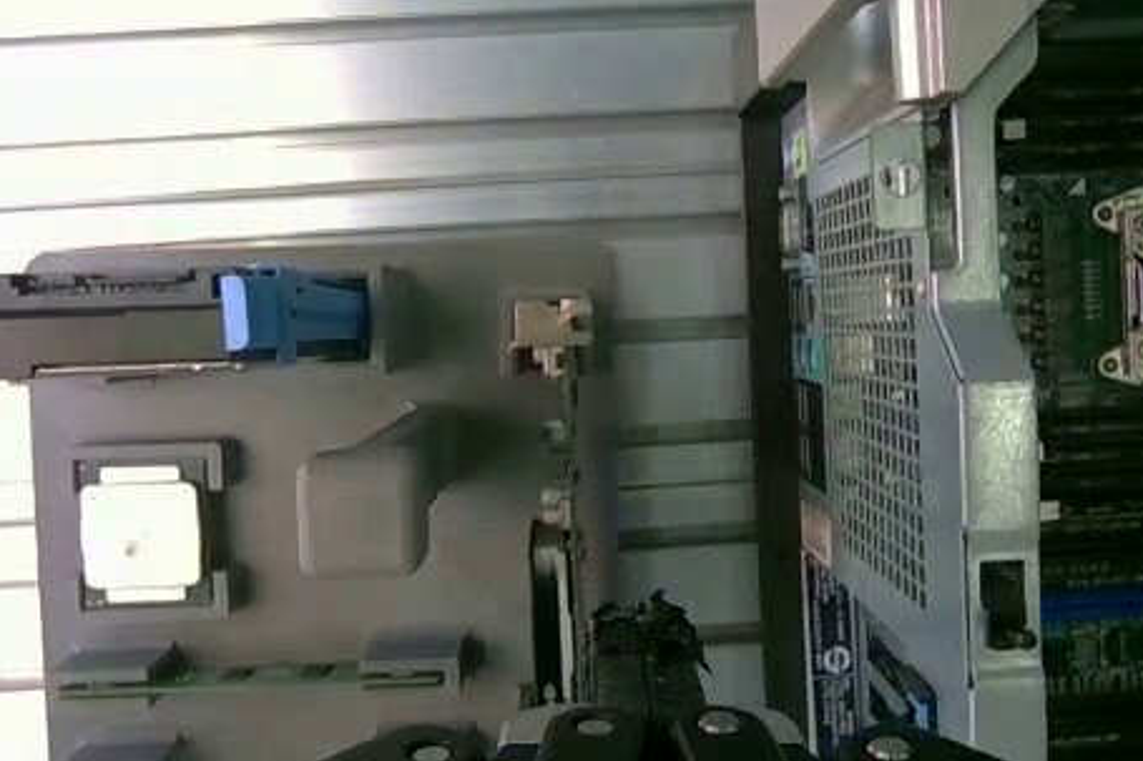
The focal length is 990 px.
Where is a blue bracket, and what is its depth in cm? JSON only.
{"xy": [282, 312], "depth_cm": 22.5}
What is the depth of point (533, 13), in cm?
37.3
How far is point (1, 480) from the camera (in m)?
0.374
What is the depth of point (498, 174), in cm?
37.5
